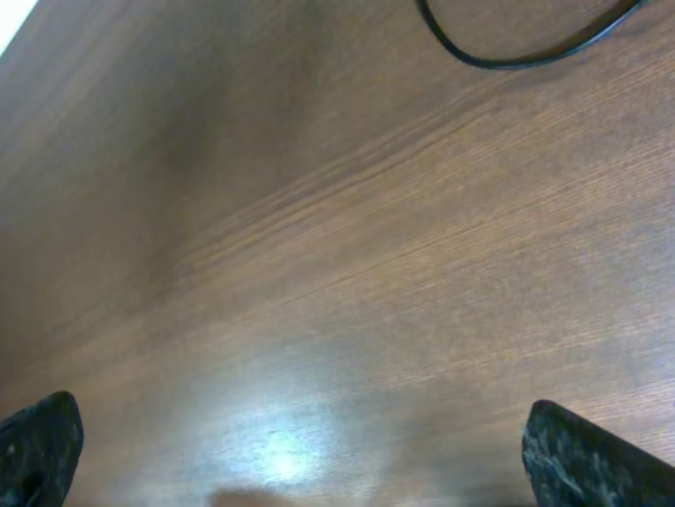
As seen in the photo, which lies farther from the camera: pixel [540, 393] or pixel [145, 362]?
pixel [145, 362]
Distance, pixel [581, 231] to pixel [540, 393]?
roughly 129 millimetres
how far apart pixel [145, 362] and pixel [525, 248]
roughly 471 millimetres
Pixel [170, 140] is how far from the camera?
roughly 499 millimetres
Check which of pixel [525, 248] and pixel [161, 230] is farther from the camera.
pixel [161, 230]
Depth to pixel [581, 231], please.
roughly 336 millimetres
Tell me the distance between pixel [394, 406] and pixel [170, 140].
roughly 366 millimetres
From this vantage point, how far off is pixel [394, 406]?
roughly 425 millimetres
